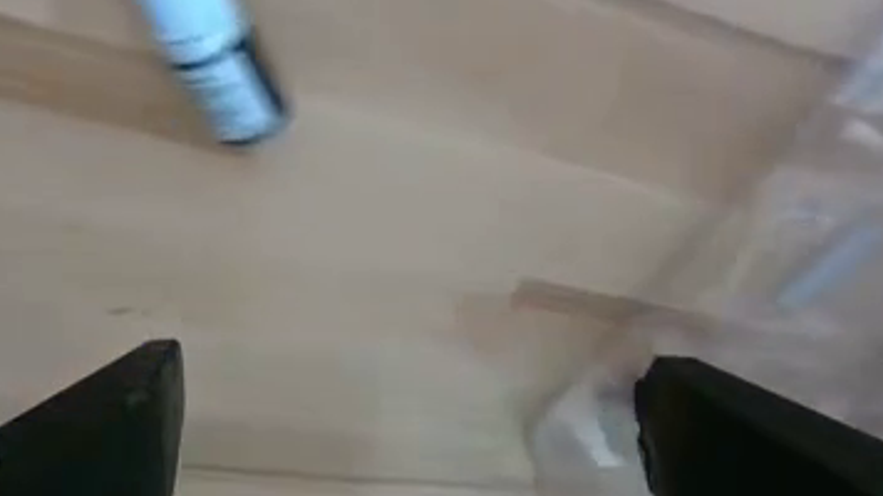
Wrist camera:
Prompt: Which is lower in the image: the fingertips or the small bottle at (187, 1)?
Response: the fingertips

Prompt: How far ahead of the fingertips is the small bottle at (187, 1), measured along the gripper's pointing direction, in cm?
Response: 6.9 centimeters

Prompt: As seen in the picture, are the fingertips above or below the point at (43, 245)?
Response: below

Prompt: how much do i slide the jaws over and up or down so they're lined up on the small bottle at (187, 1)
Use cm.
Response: left: 4.2 centimeters and up: 4.6 centimeters

